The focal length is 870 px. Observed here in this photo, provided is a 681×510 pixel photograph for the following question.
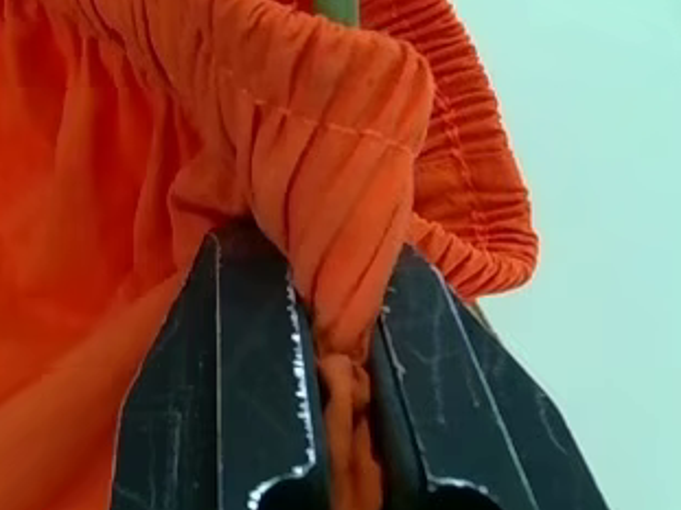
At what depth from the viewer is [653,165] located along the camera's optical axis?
464mm

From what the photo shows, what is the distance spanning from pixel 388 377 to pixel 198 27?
0.037 m

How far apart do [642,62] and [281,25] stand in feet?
1.479

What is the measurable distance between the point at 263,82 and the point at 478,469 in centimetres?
3.5

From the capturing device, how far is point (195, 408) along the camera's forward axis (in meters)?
0.064

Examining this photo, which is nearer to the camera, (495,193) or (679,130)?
(495,193)

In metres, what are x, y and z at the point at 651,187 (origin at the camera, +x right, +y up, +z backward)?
(0.158, 0.036, -0.460)

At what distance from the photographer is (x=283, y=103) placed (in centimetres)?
7.3

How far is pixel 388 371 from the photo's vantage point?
68 mm

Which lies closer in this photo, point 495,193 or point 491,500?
point 491,500

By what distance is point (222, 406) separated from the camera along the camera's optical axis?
0.063 metres

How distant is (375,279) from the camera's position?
72 millimetres

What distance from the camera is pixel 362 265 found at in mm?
72

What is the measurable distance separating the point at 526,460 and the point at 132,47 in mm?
60

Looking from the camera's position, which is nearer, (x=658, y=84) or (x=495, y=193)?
(x=495, y=193)

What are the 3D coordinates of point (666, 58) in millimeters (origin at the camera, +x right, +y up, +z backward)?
(177, 109, -488)

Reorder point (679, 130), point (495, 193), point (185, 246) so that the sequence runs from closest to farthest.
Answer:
point (185, 246) < point (495, 193) < point (679, 130)

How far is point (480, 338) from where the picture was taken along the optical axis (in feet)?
0.233

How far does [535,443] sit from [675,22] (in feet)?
1.604

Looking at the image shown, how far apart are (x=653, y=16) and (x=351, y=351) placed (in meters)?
0.478

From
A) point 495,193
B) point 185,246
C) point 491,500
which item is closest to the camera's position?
point 491,500

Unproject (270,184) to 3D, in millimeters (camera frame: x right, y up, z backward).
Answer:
(-6, 6, -75)

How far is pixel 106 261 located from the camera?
0.131 meters
